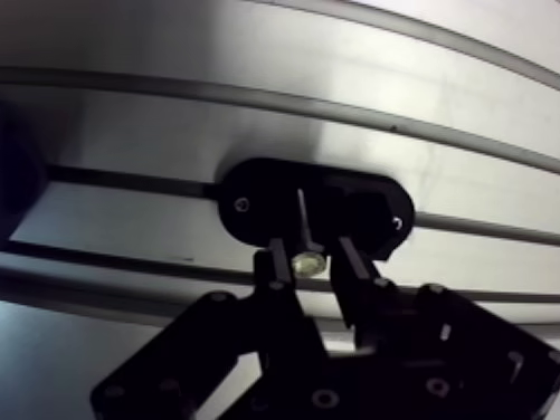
Seen from the camera, the bolt at pixel [306, 265] lies at a depth of 17.8 centimeters.
The range from the camera to the spot at [455, 89] is 20.3 centimeters.
Seen from the camera, the spot at [465, 223] lies further off than the spot at [182, 145] by about 4.7 centimeters.
Seen from the camera, the black holder at pixel [371, 209] lies at a depth of 20.9 centimeters.
In this photo, of the spot at [516, 191] and the spot at [65, 179], the more distant one is the spot at [516, 191].
As the crow flies, the black holder at pixel [371, 209] to the spot at [182, 145] is 9.7 centimeters.
